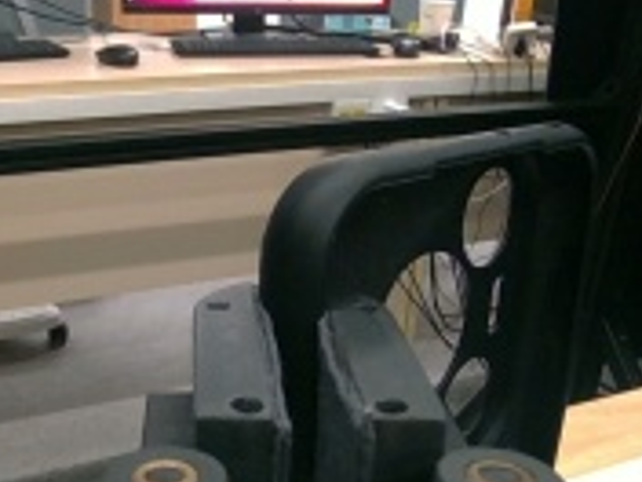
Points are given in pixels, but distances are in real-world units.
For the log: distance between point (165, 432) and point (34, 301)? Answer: 1.47 meters
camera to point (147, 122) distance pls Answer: 1.40 meters
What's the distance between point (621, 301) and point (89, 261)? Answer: 1.05 meters
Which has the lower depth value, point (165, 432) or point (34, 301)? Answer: Point (165, 432)
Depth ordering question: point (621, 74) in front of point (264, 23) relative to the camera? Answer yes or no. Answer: Yes
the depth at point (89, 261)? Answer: 1.48 meters
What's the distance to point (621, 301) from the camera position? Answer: 1.66 meters
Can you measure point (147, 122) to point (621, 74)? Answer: 0.83 meters
